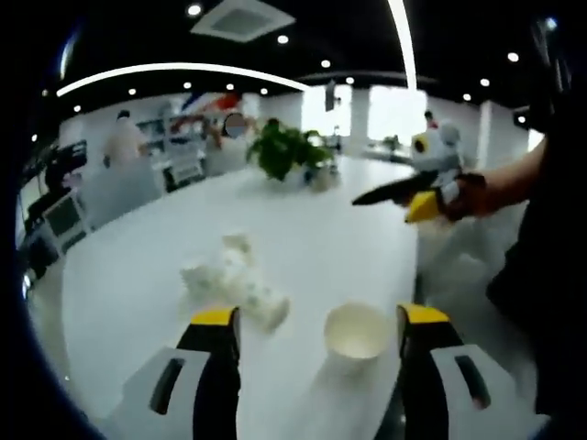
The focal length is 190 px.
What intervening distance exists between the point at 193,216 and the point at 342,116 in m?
5.272

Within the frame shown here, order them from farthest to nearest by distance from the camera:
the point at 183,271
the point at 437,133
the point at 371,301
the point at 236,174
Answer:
1. the point at 236,174
2. the point at 371,301
3. the point at 183,271
4. the point at 437,133

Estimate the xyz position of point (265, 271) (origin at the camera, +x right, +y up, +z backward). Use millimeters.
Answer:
(-102, -98, -396)

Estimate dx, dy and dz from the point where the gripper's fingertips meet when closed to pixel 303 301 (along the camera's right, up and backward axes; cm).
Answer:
(-1.6, -8.4, -20.5)

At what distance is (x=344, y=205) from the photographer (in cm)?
72.7

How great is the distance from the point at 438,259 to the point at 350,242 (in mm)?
230

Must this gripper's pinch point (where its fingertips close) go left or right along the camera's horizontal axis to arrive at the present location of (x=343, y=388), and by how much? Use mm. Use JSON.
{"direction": "right", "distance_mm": 41}

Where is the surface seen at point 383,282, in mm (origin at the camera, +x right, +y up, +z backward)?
(142, -116, -368)

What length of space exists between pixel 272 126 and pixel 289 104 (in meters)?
5.560

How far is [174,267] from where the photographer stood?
0.378 meters

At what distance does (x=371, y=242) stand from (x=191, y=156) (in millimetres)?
2891

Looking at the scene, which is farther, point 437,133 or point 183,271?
point 183,271

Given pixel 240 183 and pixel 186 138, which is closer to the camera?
pixel 240 183

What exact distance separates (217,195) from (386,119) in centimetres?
495.4

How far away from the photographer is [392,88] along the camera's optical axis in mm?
3875

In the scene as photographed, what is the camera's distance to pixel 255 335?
25.7 centimetres

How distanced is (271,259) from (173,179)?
2.653 meters

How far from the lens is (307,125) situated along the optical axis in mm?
5290

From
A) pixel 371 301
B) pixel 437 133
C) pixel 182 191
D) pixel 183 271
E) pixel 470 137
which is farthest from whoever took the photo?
pixel 470 137

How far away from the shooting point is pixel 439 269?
1.107ft

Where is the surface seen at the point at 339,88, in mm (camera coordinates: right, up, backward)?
(729, 3838, -4477)

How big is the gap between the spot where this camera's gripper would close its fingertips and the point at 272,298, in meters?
0.167

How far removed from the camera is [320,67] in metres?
3.808

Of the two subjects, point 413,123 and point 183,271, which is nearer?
point 183,271

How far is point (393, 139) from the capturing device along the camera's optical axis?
3626 millimetres

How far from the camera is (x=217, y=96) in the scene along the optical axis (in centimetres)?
418.1

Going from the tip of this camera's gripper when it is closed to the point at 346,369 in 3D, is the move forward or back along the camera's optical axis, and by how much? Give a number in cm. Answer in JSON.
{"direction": "forward", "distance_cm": 5.4}
